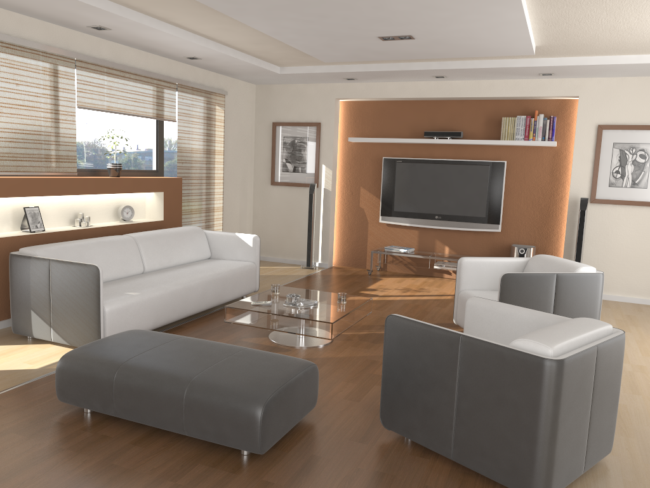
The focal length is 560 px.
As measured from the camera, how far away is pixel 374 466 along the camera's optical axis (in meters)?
2.65

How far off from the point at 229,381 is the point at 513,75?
17.0 feet

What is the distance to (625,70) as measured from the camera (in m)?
5.87

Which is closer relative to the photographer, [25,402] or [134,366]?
[134,366]

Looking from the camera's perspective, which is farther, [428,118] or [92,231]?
[428,118]

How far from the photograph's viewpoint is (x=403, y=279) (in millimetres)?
7228

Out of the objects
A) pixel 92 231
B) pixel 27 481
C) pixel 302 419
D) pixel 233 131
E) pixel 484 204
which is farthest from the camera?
pixel 233 131

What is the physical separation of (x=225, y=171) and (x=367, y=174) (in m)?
1.92

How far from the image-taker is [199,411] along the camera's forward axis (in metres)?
2.67

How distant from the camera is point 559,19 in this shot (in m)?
4.35

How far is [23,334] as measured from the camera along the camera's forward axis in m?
4.21

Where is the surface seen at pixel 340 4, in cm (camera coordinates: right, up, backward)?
(11, 166, -391)

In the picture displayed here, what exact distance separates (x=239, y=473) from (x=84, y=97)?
401cm

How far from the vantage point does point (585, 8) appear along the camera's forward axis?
13.3 feet

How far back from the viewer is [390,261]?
7.52 meters

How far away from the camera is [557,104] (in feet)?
22.1

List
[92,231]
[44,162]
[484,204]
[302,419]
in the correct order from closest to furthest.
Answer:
[302,419] < [44,162] < [92,231] < [484,204]

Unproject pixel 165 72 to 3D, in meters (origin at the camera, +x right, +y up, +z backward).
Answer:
(-1.76, 1.89, -6.21)

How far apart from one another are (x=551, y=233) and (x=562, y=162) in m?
0.86

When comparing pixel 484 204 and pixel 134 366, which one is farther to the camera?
pixel 484 204

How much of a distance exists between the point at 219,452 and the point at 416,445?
3.23 ft

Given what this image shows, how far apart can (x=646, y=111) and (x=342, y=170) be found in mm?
3733

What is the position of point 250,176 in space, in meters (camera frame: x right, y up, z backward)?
(-1.07, 0.96, -8.10)
